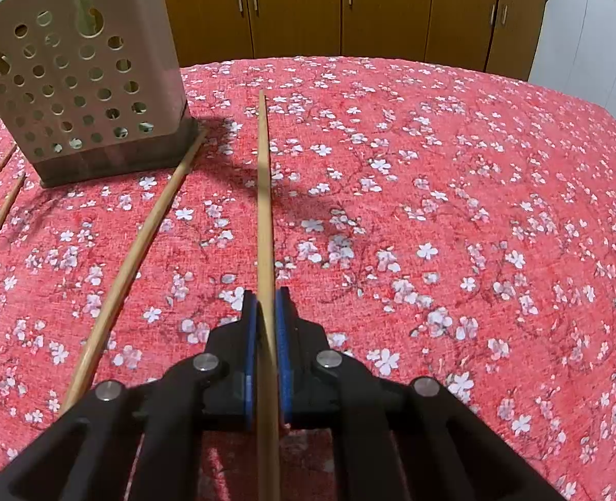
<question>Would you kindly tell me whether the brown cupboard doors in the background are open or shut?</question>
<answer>The cupboard doors that can be seen are shut.</answer>
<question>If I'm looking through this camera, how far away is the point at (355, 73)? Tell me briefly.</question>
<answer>0.267 metres or so.</answer>
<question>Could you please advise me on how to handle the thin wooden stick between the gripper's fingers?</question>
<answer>Please grip it gently but securely, as a thin stick could snap or roll if squeezed or pushed too hard.</answer>
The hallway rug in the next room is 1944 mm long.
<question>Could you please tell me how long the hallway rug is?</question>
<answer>It is 1944 mm long.</answer>
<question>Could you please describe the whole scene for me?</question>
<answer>A dark gripper reaches over a surface covered with a red cloth patterned with small pale flowers. Several thin wooden sticks lie on the cloth, and a greyish container with round holes stands at the upper left. Brown cupboards and a pale panel are visible in the background.</answer>
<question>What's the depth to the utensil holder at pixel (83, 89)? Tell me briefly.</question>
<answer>Estimated at 0.126 metres.</answer>
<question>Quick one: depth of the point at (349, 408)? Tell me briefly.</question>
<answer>Somewhere near 0.067 metres.</answer>
